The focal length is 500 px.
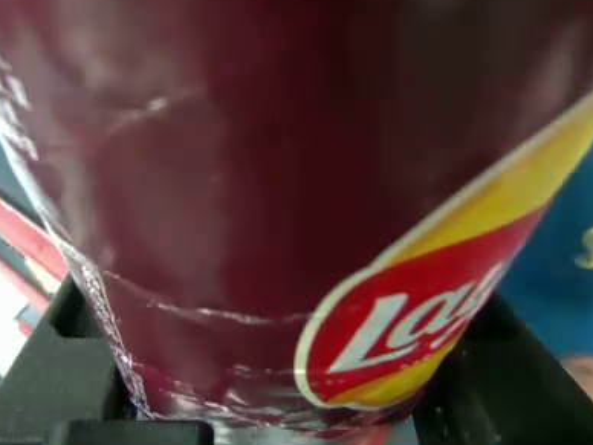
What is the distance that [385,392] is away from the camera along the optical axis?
0.249 ft

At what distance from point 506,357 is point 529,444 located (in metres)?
0.016

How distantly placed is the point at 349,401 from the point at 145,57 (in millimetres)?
58

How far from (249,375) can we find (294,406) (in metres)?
0.011

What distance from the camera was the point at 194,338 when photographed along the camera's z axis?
0.197 feet

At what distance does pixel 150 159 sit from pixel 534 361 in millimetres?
74

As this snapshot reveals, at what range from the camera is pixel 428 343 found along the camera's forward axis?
0.222 feet

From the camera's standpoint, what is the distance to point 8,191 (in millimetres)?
458

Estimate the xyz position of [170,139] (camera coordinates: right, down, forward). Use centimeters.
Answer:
(-1.1, -0.7, 4.0)

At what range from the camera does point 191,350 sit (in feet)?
0.205

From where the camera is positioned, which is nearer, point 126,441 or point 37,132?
point 37,132

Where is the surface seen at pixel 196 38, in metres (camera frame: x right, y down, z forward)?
(-0.007, -0.013, 0.034)

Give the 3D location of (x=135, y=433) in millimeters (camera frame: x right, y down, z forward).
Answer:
(-23, 29, 67)

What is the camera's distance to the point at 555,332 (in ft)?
0.862

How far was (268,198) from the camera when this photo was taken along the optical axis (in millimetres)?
43

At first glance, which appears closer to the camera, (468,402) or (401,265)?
(401,265)

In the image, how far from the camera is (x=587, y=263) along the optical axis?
245 mm

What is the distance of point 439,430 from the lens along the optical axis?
3.58 inches

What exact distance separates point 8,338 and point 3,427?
1604mm

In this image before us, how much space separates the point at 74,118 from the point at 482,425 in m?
0.070

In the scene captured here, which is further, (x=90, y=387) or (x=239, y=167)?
(x=90, y=387)
